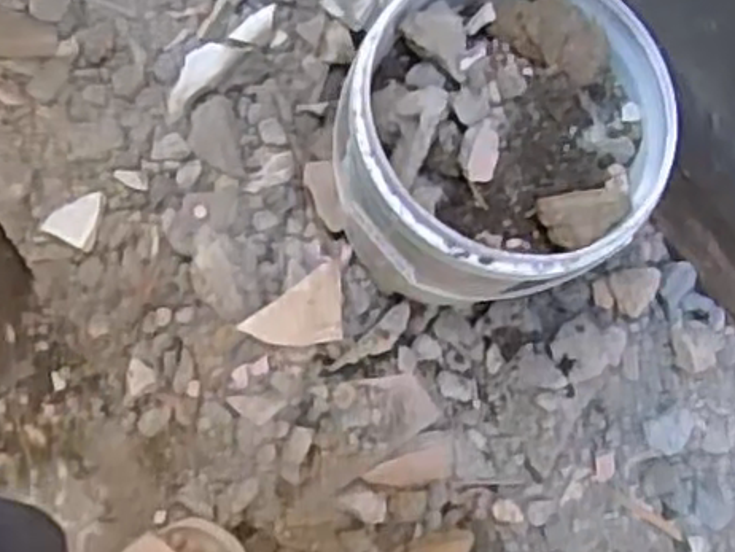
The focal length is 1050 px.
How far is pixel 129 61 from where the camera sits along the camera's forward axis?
1.315m

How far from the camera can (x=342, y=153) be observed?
118.5 centimetres

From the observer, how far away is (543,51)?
0.965m

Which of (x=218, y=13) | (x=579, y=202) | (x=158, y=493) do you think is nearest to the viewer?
(x=579, y=202)

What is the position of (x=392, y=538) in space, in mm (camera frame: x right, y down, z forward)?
(30, 306, 1248)

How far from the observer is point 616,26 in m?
0.982

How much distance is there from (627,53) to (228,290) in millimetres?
524

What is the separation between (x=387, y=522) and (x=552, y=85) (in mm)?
562

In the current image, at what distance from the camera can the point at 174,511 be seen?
1197 millimetres

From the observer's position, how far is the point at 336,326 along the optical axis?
1205mm

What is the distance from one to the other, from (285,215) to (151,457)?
314 mm

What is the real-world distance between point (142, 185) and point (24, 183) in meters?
0.135

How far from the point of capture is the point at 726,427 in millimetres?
1275

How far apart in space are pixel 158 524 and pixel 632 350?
1.937 ft

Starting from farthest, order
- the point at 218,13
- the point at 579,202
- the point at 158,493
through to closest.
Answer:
the point at 218,13 → the point at 158,493 → the point at 579,202

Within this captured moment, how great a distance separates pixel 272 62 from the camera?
1300 millimetres

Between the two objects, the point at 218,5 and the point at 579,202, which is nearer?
the point at 579,202

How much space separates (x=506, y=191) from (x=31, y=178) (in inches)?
23.06

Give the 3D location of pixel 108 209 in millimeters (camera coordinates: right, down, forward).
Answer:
(-303, -80, 1252)

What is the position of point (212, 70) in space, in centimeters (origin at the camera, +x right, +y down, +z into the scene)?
(-19.2, -25.5, 129.8)

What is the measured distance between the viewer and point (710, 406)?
4.189 ft
